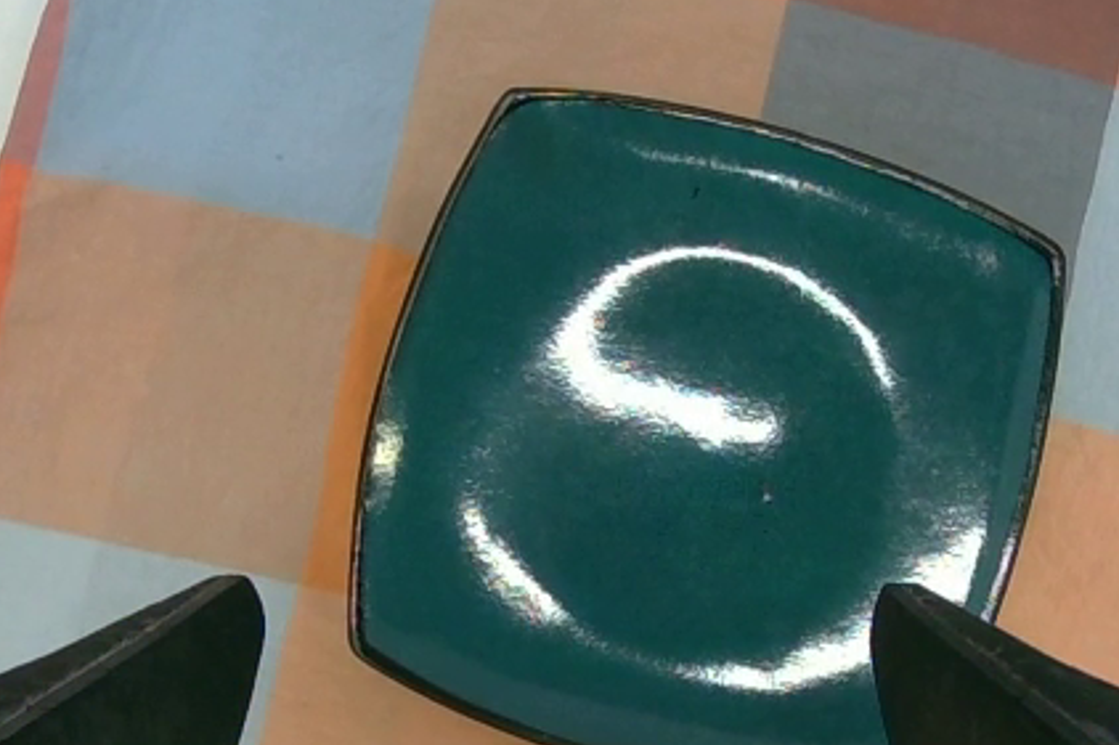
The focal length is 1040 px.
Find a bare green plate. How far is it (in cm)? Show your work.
Pixel: (696, 467)
Opposite edges: (387, 355), (1017, 544)
Size in the image = sqrt((1017 - 387)^2 + (544 - 355)^2) = 658 px
True size: about 18.6 cm
Distance from the camera = focal length * true size / size in the image = 1040 * 18.6 / 658 = 29.4 cm
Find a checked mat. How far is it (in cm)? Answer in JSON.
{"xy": [245, 67], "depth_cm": 30.5}
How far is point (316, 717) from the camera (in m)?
0.30
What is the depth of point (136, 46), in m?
0.30
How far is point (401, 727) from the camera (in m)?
0.30
